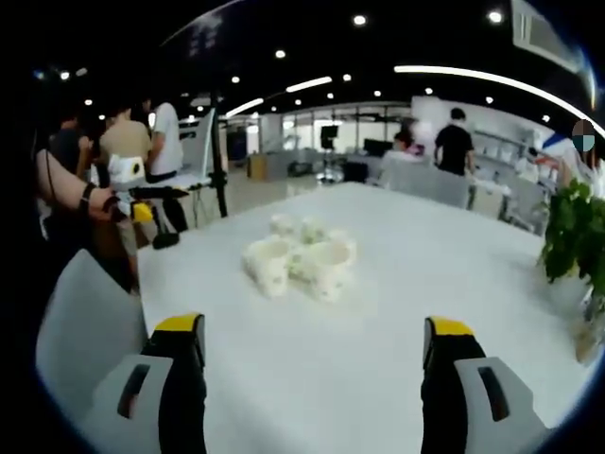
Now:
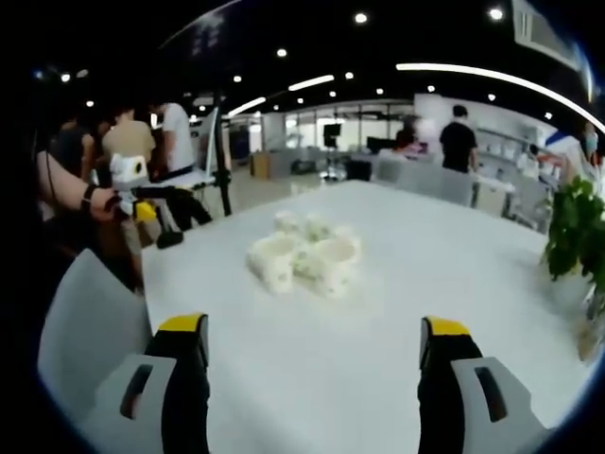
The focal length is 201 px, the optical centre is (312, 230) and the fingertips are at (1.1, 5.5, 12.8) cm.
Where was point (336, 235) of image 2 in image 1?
[330, 238]
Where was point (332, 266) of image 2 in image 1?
[326, 269]
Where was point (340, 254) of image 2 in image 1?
[335, 257]
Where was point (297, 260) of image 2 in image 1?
[291, 263]
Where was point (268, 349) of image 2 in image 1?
[263, 352]
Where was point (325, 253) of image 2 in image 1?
[320, 255]
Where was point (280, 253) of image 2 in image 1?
[275, 255]
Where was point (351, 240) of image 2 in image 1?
[346, 243]
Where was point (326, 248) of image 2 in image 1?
[321, 251]
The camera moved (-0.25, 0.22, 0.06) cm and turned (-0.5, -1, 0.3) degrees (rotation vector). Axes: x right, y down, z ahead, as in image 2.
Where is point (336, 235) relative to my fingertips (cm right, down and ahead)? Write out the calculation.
In image 1: (330, 238)
Lens distortion: small
Corrected for the turn = (330, 238) rotated by (0.5, 1, -0.3) degrees = (334, 236)
Disparity in x = 334 - 336 = -2 px, too small to triangulate
Depth by eye ≈ 36.2 cm
Right of the camera ≈ 4.3 cm
Down from the camera ≈ 1.1 cm
From the fingertips = (right, down, depth) - fingertips = (4.3, 1.1, 36.2) - (1.1, 5.5, 12.8) = (3.2, -4.4, 23.4) cm
Between the fingers? no
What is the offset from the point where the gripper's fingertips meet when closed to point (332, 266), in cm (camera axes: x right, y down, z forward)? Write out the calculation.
In image 1: (326, 269)
Lens distortion: small
Corrected for the turn = (326, 269) rotated by (0.5, 1, -0.3) degrees = (330, 267)
Disparity in x = 330 - 332 = -2 px, too small to triangulate
Depth by eye ≈ 28.5 cm
Right of the camera = (x - centre x) * depth / focal length = (332 - 312) * 28.5 / 201 = 2.8 cm
Down from the camera = (y - centre y) * depth / focal length = (266 - 230) * 28.5 / 201 = 5.1 cm
From the fingertips = (right, down, depth) - fingertips = (2.8, 5.1, 28.5) - (1.1, 5.5, 12.8) = (1.7, -0.4, 15.7) cm
Between the fingers? no
